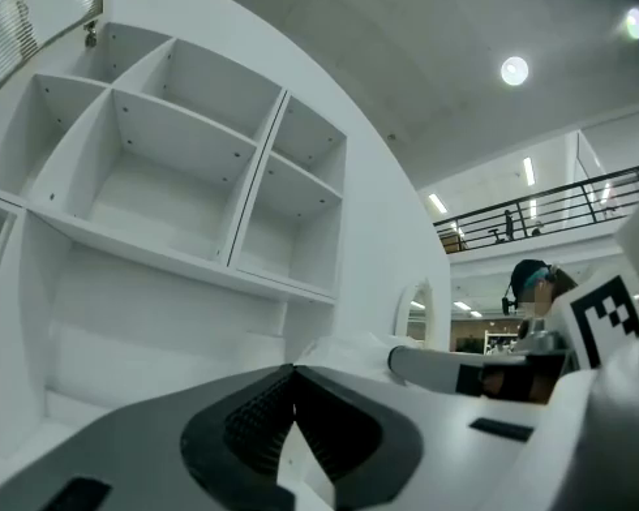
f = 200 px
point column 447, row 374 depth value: 10.8 centimeters
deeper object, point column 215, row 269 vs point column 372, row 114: point column 372, row 114
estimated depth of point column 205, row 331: 48.7 centimeters
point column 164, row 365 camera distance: 39.0 centimeters
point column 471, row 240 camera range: 403.5 centimeters
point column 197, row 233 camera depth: 52.0 centimeters
